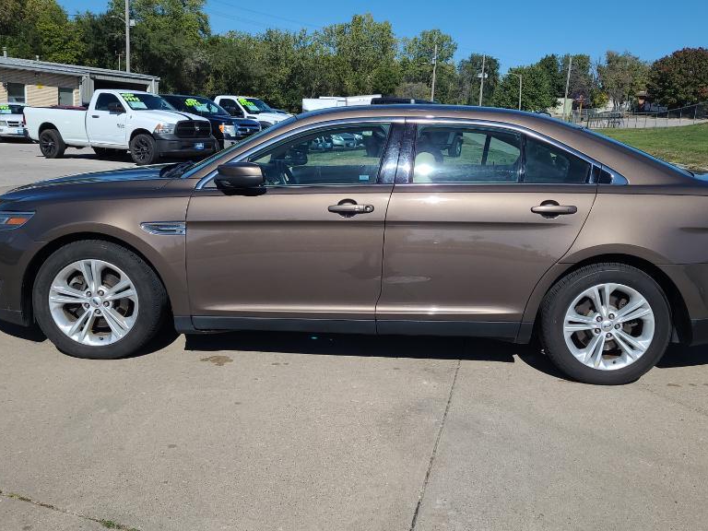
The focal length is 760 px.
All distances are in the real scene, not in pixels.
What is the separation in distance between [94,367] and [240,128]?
2082 centimetres

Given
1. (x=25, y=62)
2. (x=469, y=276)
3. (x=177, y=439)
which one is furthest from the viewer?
(x=25, y=62)

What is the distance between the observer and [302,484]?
11.0 ft

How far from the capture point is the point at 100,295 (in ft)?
15.7

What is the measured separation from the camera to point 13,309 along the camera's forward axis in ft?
15.8

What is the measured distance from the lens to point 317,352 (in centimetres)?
511

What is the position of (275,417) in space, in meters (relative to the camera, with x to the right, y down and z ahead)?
(-0.42, 0.81, 4.04)

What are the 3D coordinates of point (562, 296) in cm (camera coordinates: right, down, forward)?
(124, 18, 445)

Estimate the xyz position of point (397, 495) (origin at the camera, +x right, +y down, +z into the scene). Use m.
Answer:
(0.19, 0.99, 3.26)

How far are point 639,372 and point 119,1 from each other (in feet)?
262

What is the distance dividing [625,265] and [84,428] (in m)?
3.15

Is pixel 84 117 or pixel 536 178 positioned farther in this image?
pixel 84 117

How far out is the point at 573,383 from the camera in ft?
15.1

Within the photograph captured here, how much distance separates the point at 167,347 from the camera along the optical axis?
5195mm

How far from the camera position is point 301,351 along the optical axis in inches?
202

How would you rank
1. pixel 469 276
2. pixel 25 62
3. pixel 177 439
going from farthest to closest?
pixel 25 62 → pixel 469 276 → pixel 177 439

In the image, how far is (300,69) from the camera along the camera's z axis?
253ft

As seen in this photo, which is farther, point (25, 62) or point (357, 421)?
point (25, 62)

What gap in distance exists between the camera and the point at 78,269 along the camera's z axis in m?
4.78

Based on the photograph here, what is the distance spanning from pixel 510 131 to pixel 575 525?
7.96 feet

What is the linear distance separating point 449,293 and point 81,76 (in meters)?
43.0

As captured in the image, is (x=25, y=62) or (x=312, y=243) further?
(x=25, y=62)

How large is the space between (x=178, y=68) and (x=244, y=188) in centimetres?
6083
